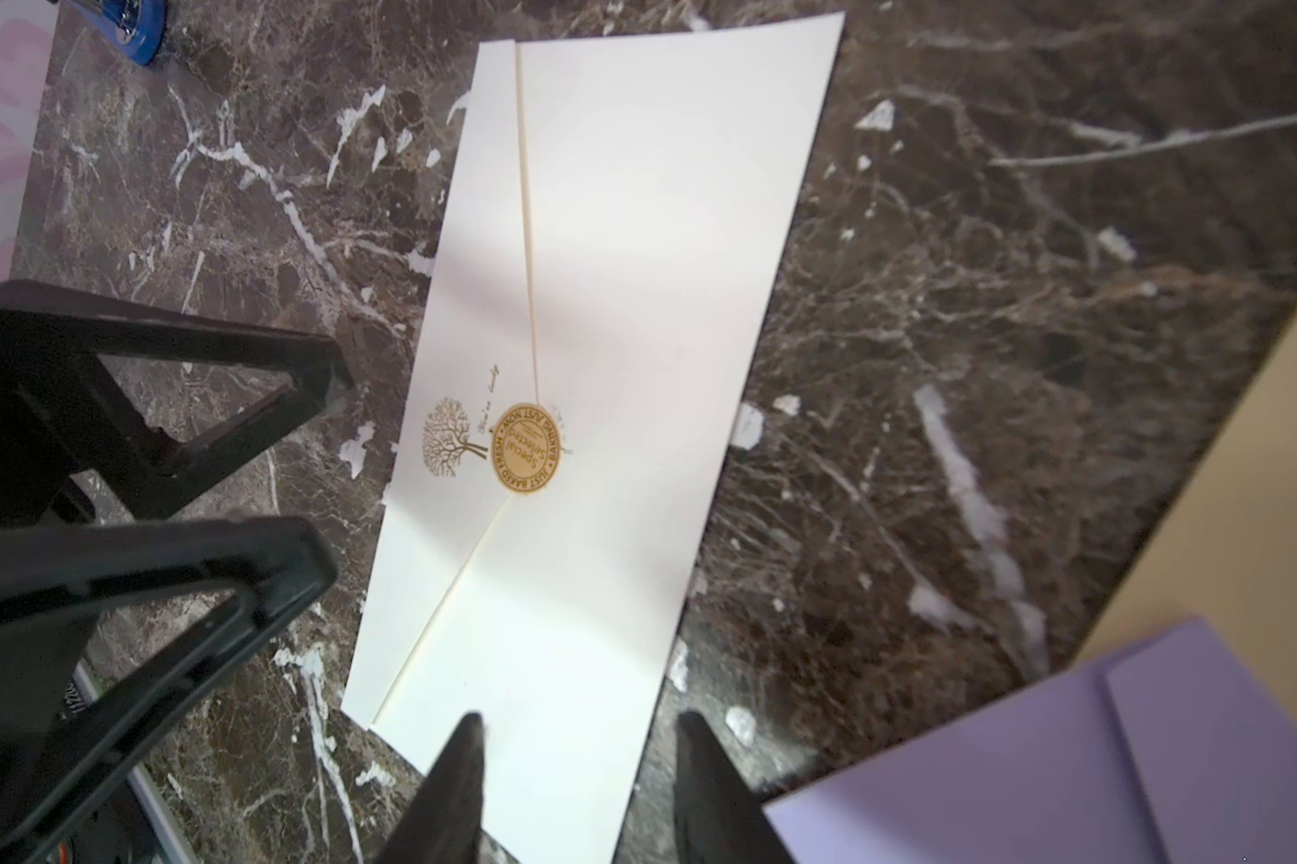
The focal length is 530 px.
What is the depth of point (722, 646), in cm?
13.0
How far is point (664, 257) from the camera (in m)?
0.141
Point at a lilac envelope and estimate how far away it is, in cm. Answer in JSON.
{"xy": [1129, 790], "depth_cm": 9.1}
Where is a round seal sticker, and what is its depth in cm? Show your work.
Location: (526, 436)
Opposite edges: (526, 403), (526, 492)
Size in the image = 492 - 403 = 89 px
Real size ≈ 2.5 cm
Depth = focal length * real size / size in the image = 530 * 2.5 / 89 = 14.9 cm
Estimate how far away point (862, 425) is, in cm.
11.7
